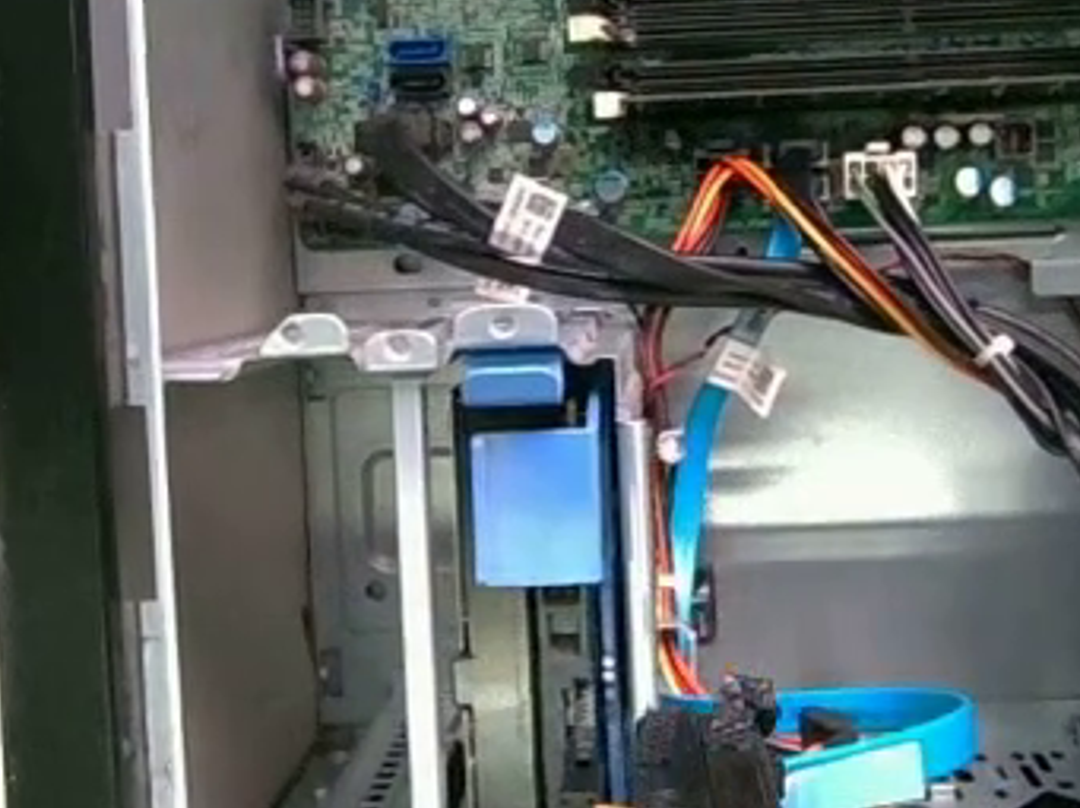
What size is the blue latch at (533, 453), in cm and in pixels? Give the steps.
Actual size ~ 4.0 cm
Edges: (533, 350), (533, 584)
Size in the image = 584 - 350 = 234 px
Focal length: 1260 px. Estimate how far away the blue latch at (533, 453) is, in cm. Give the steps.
Distance from the camera = focal length * actual size / size in the image = 1260 * 4.0 / 234 = 21.5 cm
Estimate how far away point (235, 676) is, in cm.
29.1
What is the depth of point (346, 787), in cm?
30.9
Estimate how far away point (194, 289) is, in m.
0.269
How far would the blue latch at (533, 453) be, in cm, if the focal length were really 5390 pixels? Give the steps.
Distance from the camera = focal length * actual size / size in the image = 5390 * 4.0 / 234 = 92.1 cm
